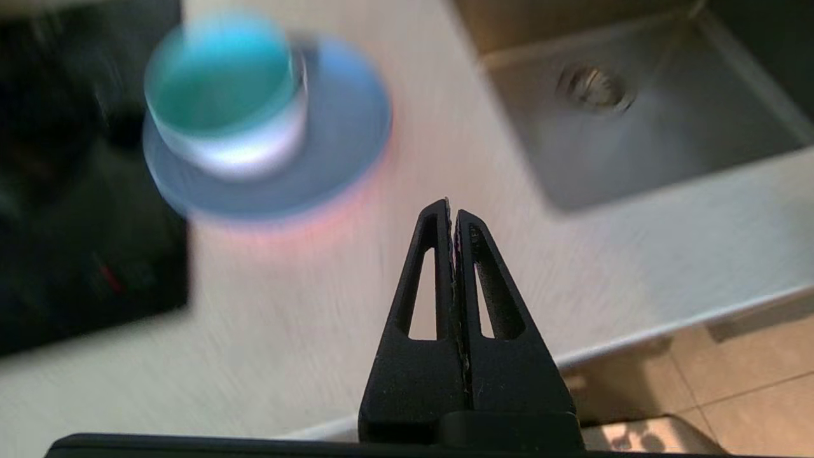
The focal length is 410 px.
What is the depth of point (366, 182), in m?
0.35
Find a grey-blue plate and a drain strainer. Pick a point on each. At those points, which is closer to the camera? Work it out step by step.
Grey-blue plate: pixel (348, 100), depth ≈ 37.6 cm
Drain strainer: pixel (594, 88), depth ≈ 64.2 cm
Comparison: 37.6 < 64.2
Closer: grey-blue plate
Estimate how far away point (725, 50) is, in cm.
65.7
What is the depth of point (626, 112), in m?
0.62
